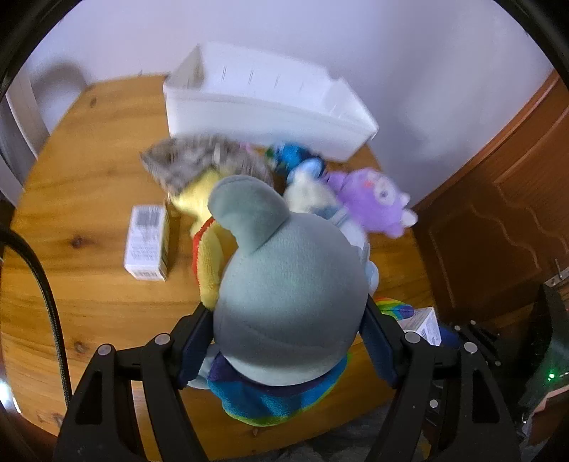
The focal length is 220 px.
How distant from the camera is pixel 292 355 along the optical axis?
7.9 cm

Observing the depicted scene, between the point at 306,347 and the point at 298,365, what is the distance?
0.011 metres

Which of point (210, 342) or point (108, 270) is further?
point (108, 270)

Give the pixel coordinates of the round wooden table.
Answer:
(89, 185)

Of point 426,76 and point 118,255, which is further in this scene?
point 426,76

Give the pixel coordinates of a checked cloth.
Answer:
(189, 160)

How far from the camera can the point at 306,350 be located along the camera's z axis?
0.079 meters

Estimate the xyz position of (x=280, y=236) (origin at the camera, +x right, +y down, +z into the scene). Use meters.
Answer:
(-0.001, 0.000, 0.087)

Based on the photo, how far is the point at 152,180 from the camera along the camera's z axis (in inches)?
9.83

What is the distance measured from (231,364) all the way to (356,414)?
0.235m

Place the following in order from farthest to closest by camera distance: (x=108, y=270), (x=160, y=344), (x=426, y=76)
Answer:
(x=426, y=76) → (x=108, y=270) → (x=160, y=344)

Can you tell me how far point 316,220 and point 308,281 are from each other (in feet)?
0.091

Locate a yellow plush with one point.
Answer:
[199,206]

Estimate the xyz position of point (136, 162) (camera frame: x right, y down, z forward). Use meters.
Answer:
(-0.211, -0.107, 0.251)

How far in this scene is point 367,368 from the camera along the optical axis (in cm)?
23.3

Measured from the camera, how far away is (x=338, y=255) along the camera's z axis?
89mm

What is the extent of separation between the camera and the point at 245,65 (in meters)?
0.348

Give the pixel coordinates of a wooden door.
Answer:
(498, 213)

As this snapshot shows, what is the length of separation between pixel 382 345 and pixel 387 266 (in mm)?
281

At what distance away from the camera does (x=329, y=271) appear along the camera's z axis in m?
0.085

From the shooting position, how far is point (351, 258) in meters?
0.093

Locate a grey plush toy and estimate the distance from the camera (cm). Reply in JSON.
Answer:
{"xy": [288, 281], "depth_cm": 8.1}
